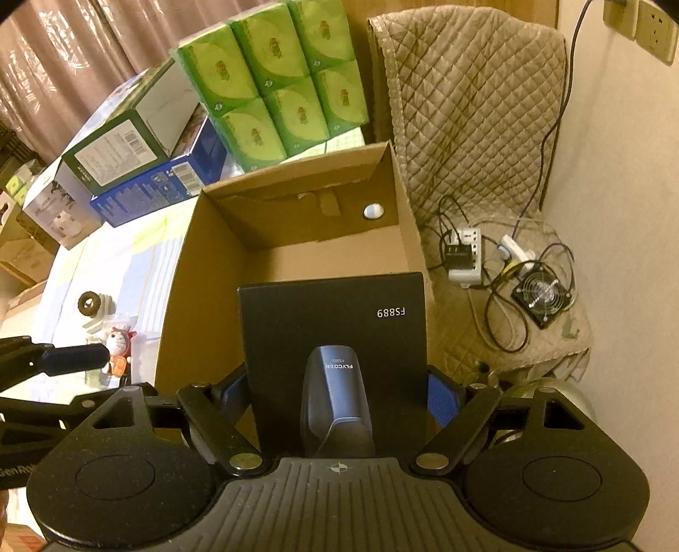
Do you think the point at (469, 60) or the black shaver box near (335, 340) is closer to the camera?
The black shaver box near (335, 340)

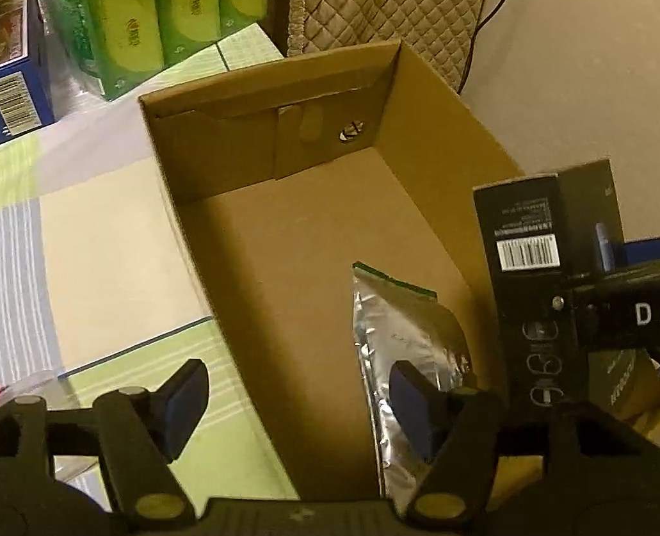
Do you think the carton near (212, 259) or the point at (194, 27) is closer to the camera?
The carton near (212, 259)

